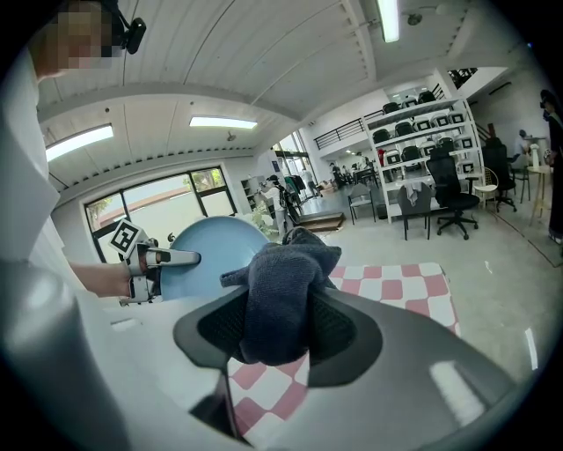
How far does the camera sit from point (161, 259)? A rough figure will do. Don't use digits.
Twenty centimetres.

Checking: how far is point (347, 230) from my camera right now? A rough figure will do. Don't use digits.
Two hundred forty-nine centimetres.

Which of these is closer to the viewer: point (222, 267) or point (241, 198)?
Point (222, 267).

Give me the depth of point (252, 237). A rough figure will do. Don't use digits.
Twenty-six centimetres.

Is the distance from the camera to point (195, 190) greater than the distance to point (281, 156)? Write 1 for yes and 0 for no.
0

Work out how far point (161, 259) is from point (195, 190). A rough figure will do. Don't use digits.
Three hundred forty-five centimetres.

